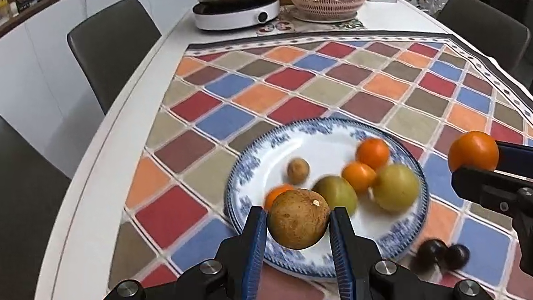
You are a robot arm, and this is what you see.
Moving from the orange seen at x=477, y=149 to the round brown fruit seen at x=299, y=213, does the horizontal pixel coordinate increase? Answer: No.
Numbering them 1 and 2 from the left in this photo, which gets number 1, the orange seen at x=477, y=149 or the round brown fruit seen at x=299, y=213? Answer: The round brown fruit.
